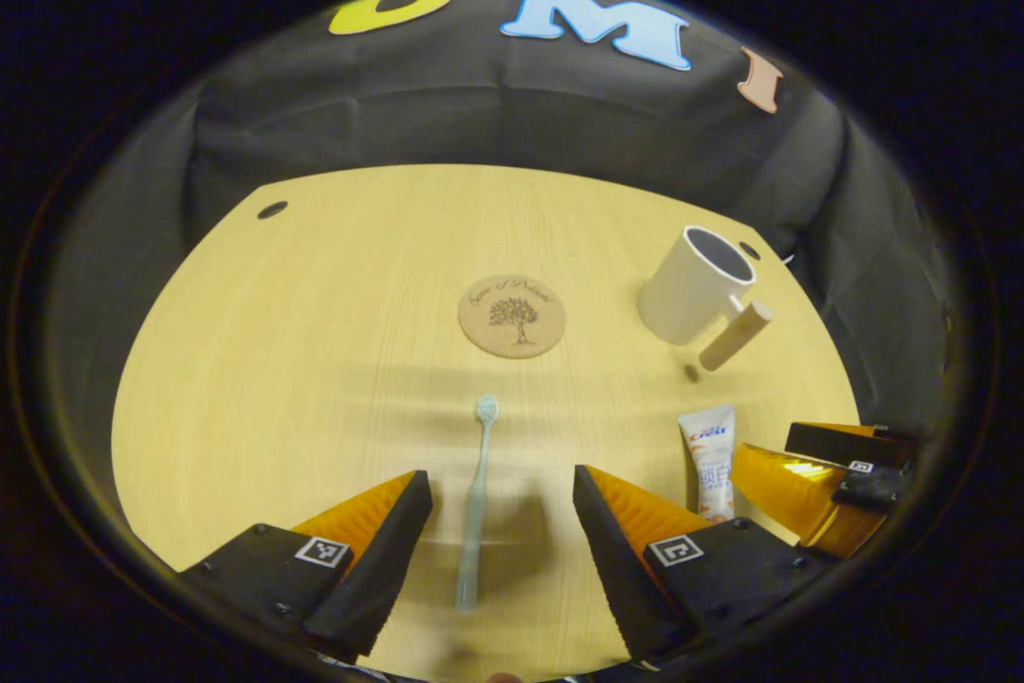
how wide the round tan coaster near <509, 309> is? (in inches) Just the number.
4.0
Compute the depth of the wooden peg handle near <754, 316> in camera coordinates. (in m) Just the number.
0.174
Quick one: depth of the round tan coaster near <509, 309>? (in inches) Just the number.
11.1
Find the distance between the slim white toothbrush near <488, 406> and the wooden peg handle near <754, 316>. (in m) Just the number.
0.227
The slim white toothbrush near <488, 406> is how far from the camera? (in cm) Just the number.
22.5
